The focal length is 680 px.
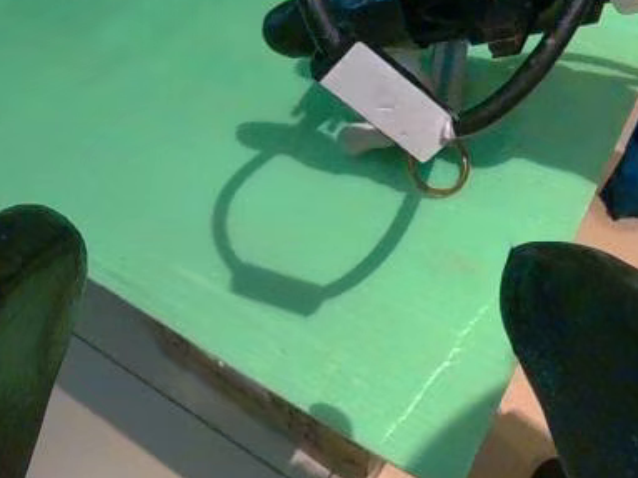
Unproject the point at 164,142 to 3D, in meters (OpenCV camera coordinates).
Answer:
(-0.070, -0.044, 0.300)

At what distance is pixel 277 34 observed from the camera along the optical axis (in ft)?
0.762

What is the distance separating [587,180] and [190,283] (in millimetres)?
156

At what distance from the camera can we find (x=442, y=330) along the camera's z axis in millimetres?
240

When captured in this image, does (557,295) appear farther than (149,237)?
No

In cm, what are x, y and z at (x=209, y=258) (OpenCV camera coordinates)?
(-4.3, 0.8, 26.3)

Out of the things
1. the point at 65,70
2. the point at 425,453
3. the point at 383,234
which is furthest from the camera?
the point at 65,70

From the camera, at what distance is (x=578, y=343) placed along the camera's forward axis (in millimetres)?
87

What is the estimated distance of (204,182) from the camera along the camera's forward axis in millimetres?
285

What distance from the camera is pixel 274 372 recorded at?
0.237m

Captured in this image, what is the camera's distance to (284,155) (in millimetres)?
290

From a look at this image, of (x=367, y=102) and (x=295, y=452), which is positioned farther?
(x=295, y=452)

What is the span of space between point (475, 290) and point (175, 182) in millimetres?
129

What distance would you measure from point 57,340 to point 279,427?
72.1cm

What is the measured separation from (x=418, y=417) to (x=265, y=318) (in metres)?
0.062

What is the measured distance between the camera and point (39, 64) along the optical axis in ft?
1.109

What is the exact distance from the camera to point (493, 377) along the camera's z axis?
22.9cm

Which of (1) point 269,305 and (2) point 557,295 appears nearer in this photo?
(2) point 557,295

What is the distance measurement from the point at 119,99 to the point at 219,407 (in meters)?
0.557

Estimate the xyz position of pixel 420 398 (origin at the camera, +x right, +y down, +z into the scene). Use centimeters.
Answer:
(3.2, 5.2, 22.8)

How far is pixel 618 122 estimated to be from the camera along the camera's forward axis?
285 mm

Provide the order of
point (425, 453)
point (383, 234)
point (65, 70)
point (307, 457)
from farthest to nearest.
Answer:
point (307, 457) → point (65, 70) → point (383, 234) → point (425, 453)
